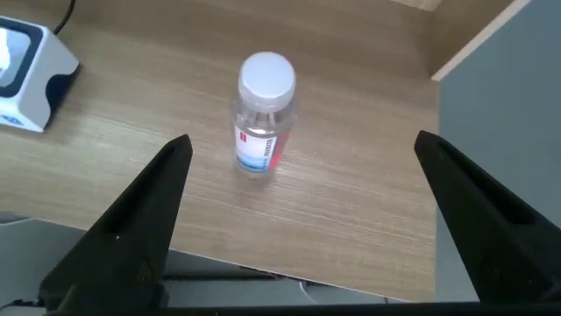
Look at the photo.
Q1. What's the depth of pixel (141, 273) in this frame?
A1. 7.8 cm

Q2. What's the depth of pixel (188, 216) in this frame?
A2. 35.8 cm

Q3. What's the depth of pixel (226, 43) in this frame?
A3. 43.9 cm

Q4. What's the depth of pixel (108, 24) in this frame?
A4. 41.7 cm

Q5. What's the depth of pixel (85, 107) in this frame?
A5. 37.7 cm

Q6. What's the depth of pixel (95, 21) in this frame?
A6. 41.5 cm

